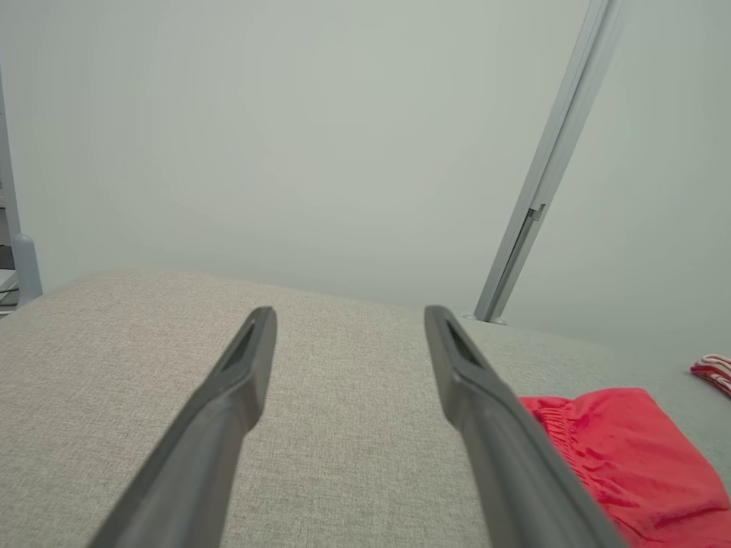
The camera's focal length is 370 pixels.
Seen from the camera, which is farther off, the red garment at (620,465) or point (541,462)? It would be the red garment at (620,465).
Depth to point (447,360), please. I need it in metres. Somewhere near 0.082 m.
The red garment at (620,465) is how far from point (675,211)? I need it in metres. roughly 0.741 m
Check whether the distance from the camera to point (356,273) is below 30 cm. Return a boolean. False
